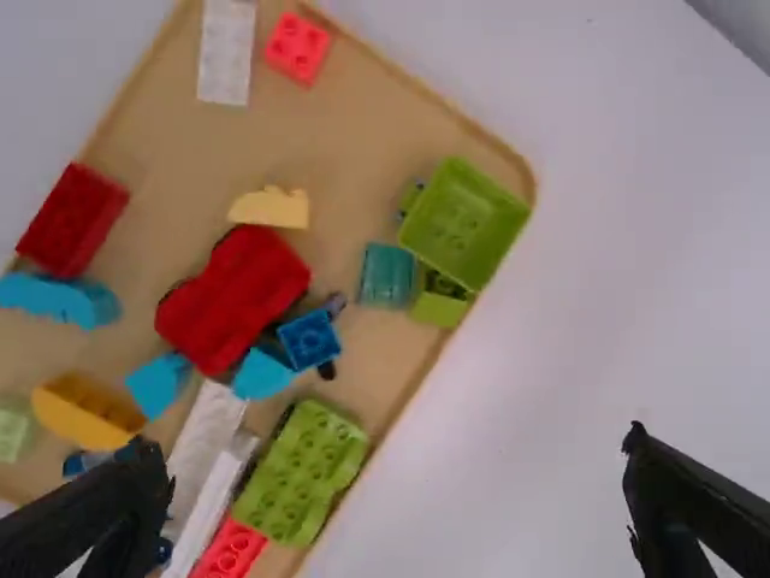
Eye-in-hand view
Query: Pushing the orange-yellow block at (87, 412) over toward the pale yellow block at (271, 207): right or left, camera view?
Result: right
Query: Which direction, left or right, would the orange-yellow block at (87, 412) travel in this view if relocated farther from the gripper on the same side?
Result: left
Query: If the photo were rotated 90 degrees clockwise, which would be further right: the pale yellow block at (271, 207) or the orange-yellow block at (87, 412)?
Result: the pale yellow block
